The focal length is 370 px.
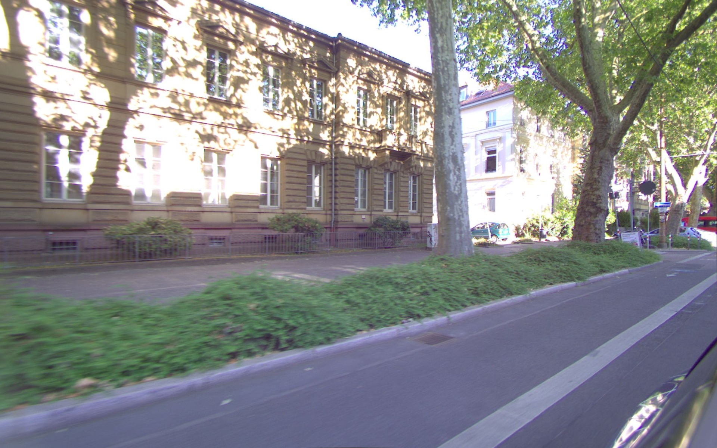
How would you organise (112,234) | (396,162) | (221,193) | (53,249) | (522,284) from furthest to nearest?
(396,162)
(221,193)
(53,249)
(112,234)
(522,284)

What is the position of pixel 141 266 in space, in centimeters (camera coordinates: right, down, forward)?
(-597, 126, 1045)

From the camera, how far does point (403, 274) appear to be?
6.63 metres

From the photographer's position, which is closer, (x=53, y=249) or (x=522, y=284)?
(x=522, y=284)

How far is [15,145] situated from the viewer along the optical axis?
11301mm

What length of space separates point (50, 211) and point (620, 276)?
17.6 meters

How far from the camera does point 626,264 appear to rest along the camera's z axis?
41.6ft

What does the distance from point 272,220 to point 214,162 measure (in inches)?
147

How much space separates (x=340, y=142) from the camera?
62.0 feet

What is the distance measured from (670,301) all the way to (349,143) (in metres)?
14.6

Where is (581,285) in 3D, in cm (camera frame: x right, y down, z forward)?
(560, 156, 912)

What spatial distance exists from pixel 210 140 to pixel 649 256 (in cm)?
1780

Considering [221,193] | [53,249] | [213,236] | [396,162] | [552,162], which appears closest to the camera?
[53,249]

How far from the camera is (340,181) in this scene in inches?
745

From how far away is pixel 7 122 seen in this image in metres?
11.2

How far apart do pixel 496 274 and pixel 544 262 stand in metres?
2.40

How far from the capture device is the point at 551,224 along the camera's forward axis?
2958cm

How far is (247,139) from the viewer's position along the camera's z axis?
16172 mm

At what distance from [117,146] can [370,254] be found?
9.95 metres

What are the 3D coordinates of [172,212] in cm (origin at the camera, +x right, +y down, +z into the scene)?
(-693, -28, 1420)

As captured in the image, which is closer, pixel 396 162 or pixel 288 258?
pixel 288 258

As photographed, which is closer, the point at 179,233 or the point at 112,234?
the point at 112,234

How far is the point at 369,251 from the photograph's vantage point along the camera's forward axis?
1613cm
